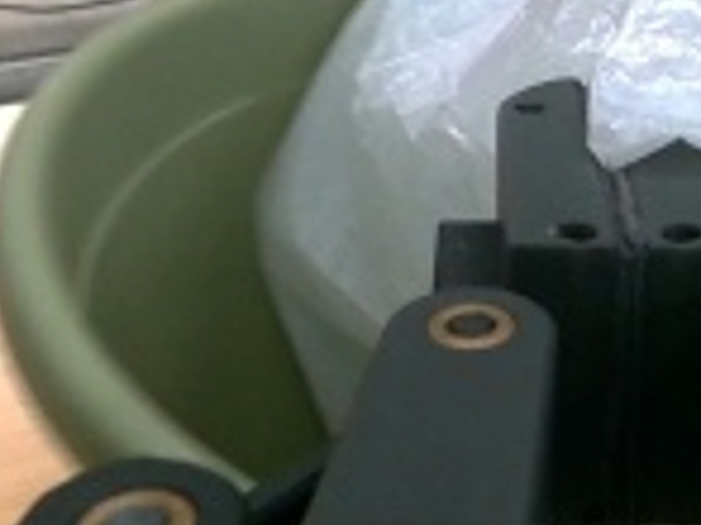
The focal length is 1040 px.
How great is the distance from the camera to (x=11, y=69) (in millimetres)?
1876

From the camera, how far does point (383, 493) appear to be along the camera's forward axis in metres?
0.062

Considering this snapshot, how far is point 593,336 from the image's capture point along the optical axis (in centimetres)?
8.7

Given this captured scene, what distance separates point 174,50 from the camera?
233 mm

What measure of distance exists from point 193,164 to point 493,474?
0.193 meters

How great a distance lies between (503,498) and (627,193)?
0.046 metres

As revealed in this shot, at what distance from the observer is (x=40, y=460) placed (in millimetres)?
389

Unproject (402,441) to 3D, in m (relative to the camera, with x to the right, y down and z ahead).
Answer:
(0.004, 0.011, 0.066)

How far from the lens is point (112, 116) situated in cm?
21.6

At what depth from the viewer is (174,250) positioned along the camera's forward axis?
0.801 ft

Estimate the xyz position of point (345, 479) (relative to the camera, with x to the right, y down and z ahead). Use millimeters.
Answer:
(0, 13, 63)

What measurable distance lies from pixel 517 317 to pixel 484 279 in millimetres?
18

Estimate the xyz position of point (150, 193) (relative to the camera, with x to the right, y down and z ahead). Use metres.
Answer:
(-0.042, -0.015, 0.234)

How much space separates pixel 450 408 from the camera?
0.225 ft

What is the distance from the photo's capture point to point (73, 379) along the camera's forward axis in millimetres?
141

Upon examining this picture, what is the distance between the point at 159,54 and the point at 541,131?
13.8 cm
